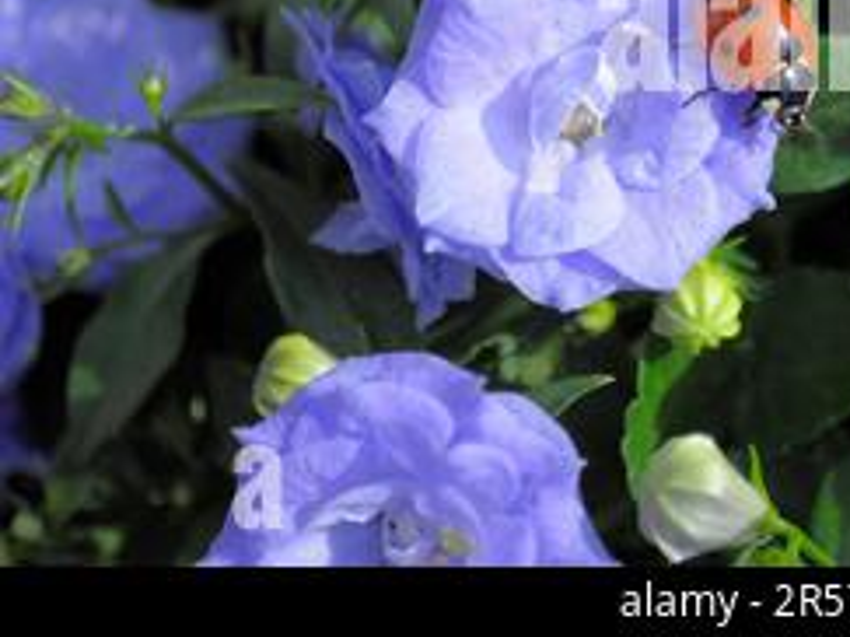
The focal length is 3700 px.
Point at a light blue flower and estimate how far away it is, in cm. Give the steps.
Pixel: (407, 477)
Endpoints: (243, 477), (578, 477)
Size in the image = 578 - 243 = 335 px
Actual size ≈ 1.5 cm
Distance from the camera = focal length · actual size / size in the image = 3700 · 1.5 / 335 = 16.6 cm
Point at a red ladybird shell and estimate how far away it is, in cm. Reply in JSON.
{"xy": [753, 29], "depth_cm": 16.4}
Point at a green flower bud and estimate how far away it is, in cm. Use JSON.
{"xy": [697, 502], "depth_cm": 16.5}
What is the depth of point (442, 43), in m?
0.16
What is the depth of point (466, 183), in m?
0.17
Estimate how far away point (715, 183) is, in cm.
16.6
